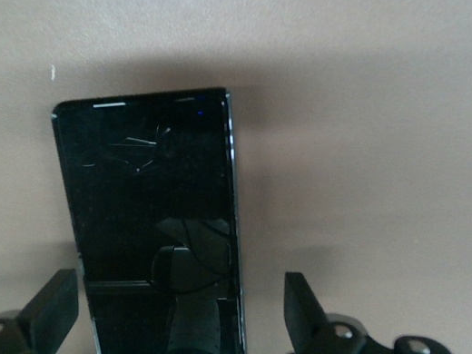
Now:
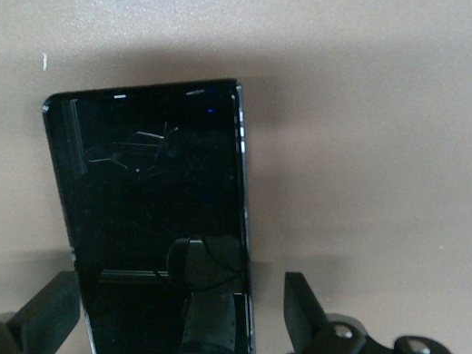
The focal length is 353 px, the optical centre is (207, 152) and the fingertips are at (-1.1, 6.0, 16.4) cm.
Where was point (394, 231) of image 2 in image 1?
[379, 225]
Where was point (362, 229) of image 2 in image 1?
[348, 223]
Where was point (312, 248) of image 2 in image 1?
[299, 241]
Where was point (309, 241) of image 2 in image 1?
[295, 235]
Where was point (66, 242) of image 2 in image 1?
[72, 237]
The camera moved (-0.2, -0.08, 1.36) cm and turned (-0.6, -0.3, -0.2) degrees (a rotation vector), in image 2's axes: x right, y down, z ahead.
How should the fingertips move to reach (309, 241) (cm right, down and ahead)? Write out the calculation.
Match in image 1: (295, 235)
Lens distortion: small
Without the rotation = (295, 235) rotated by (0.6, 0.3, 0.2) degrees = (296, 232)
Shift in x = 296 - 309 = -13 px
Pixels from centre = 296 - 207 = 89 px
Depth = (focal length * move right - pixels from centre * move ahead) / shift = (353 * (-0.2) - 89 * 1.36) / (-13) = (-70.6 - 121.04) / (-13) = -191.64 / (-13) = 14.7 cm
Right of the camera = (x - centre x) * depth / focal length = (309 - 207) * 14.7 / 353 = 4.2 cm
Down from the camera = (y - centre y) * depth / focal length = (241 - 152) * 14.7 / 353 = 3.7 cm
Offset = (right, down, depth) - fingertips = (4.2, 3.7, 14.7) - (-1.1, 6.0, 16.4) = (5.3, -2.3, -1.7) cm
Is that point where the fingertips would close? no
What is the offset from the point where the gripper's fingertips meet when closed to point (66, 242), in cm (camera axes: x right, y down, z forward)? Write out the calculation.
Match in image 1: (72, 237)
Lens distortion: small
Without the rotation = (72, 237) rotated by (0.6, 0.3, 0.2) degrees = (74, 232)
Shift in y = 232 - 242 = -10 px
Pixels from centre = 232 - 152 = 80 px
Depth = (focal length * move down - pixels from centre * move ahead) / shift = (353 * (-0.08) - 80 * 1.36) / (-10) = (-28.24 - 108.8) / (-10) = -137.04 / (-10) = 13.7 cm
Right of the camera = (x - centre x) * depth / focal length = (66 - 207) * 13.7 / 353 = -5.5 cm
Down from the camera = (y - centre y) * depth / focal length = (242 - 152) * 13.7 / 353 = 3.5 cm
Offset = (right, down, depth) - fingertips = (-5.5, 3.5, 13.7) - (-1.1, 6.0, 16.4) = (-4.4, -2.5, -2.7) cm
Is that point where the fingertips would close? no
